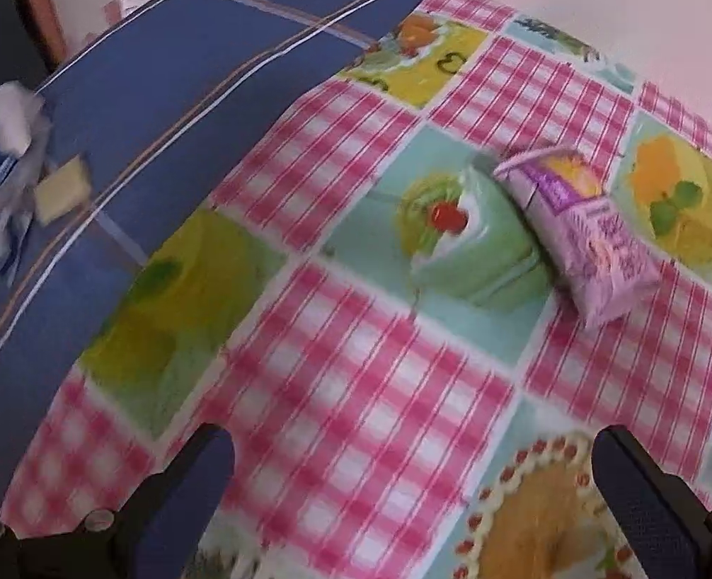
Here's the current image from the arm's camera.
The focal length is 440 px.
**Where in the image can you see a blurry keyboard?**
blurry keyboard not found

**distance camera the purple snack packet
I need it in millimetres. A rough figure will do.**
189

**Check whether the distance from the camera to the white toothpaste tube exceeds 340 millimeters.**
no white toothpaste tube in this image

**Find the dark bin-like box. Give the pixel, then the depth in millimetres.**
not in frame

